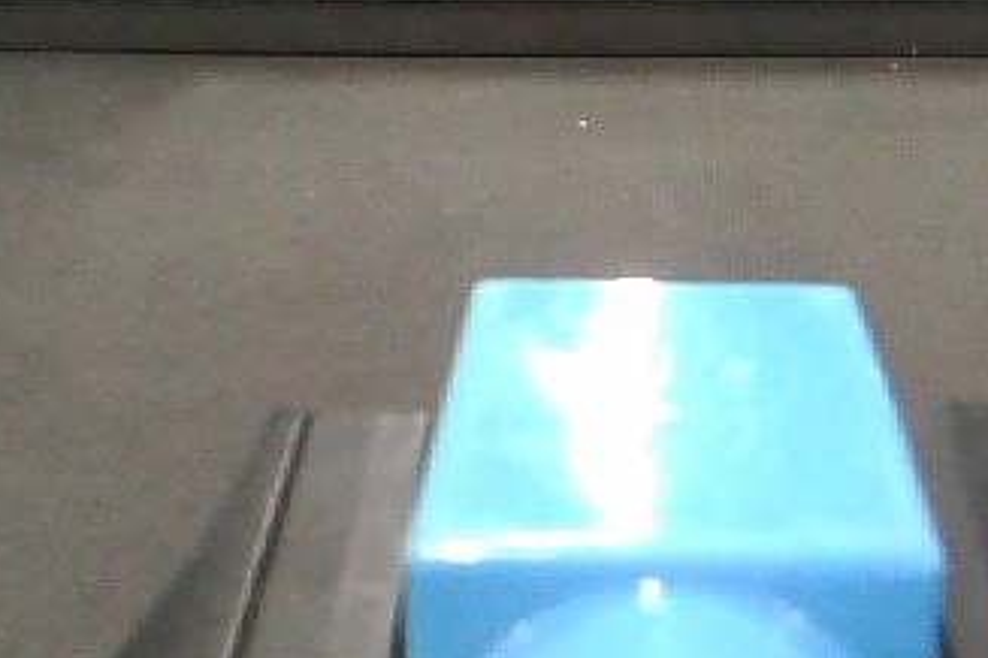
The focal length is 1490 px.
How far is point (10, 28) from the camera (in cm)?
100.5
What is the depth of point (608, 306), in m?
0.109
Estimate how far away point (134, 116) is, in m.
0.904
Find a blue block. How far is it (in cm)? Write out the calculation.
Location: (675, 559)
Endpoints: (409, 582), (941, 582)
Apparent size = 941 - 409 = 532 px
Physical size ~ 2.9 cm
Depth = focal length * physical size / apparent size = 1490 * 2.9 / 532 = 8.1 cm
